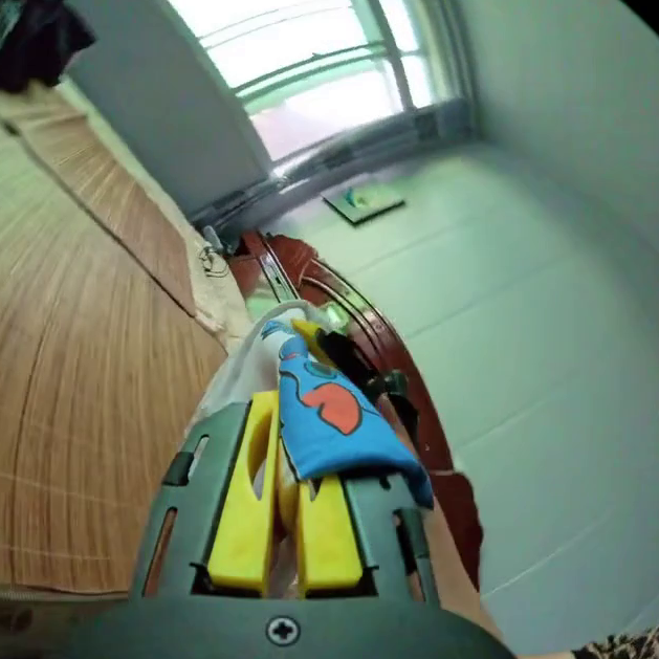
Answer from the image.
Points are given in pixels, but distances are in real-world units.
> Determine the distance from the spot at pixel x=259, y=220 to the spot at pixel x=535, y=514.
Roughly 9.6 ft in a straight line.
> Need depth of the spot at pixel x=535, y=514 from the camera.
Somewhere near 3.1 ft.
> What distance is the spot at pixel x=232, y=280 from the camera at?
Estimated at 5.6 ft.
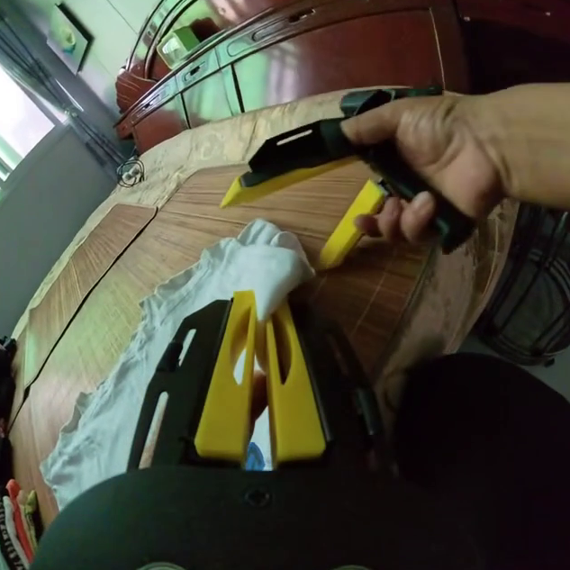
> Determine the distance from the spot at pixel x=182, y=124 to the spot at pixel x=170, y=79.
Roughly 0.8 ft in a straight line.
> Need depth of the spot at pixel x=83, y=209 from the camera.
Somewhere near 6.0 ft.
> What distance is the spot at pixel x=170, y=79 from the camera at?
Estimated at 2.9 ft.
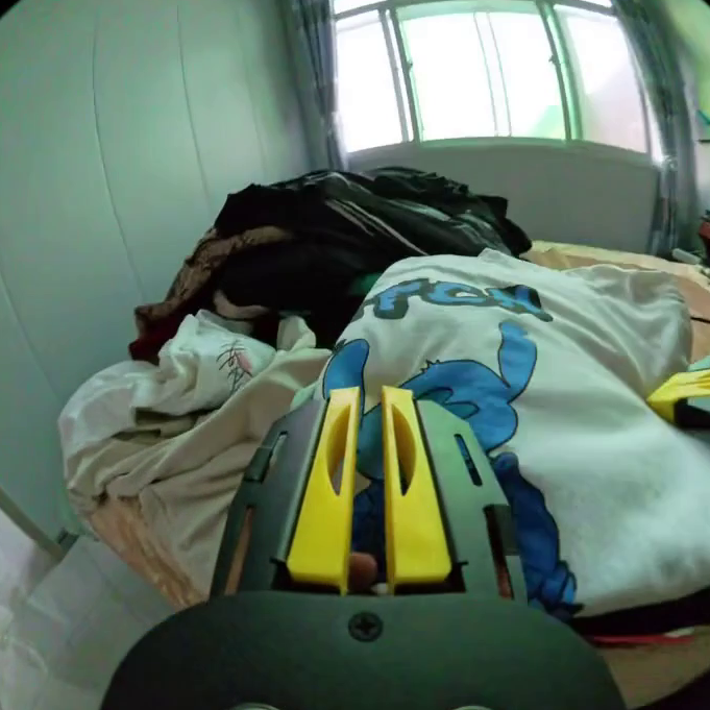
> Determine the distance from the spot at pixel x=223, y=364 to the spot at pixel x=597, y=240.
Roughly 9.2 ft in a straight line.
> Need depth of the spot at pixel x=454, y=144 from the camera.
Somewhere near 6.6 ft.
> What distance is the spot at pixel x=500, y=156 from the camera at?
Estimated at 6.3 ft.
